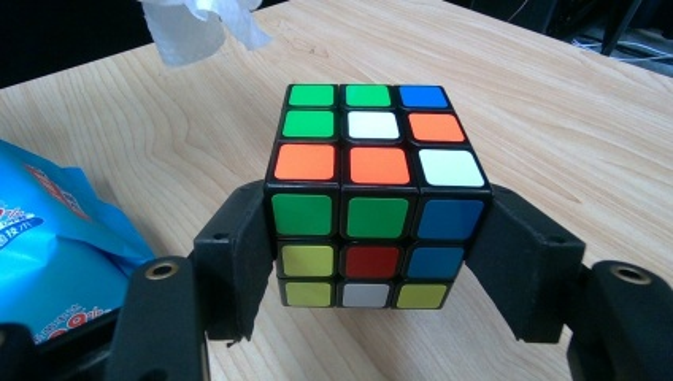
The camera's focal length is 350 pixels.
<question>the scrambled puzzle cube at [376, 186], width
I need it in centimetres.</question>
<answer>roughly 4.9 cm</answer>
